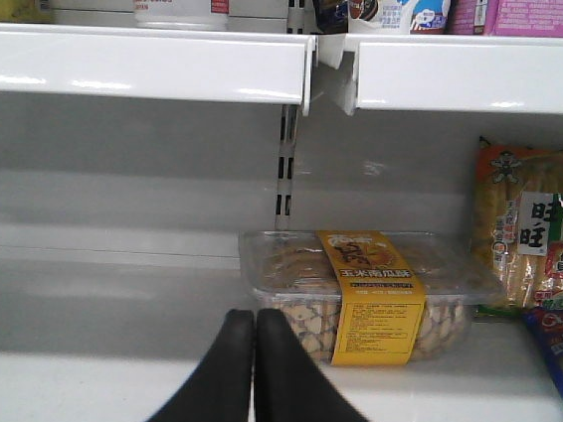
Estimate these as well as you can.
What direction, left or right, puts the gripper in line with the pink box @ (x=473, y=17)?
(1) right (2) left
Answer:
1
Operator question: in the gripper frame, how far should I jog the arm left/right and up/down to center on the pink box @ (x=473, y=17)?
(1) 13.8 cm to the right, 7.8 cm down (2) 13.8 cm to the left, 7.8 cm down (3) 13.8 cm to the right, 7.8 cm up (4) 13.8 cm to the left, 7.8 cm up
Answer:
3
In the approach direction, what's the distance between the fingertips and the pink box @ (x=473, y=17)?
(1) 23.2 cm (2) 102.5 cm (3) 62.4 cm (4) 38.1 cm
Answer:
1
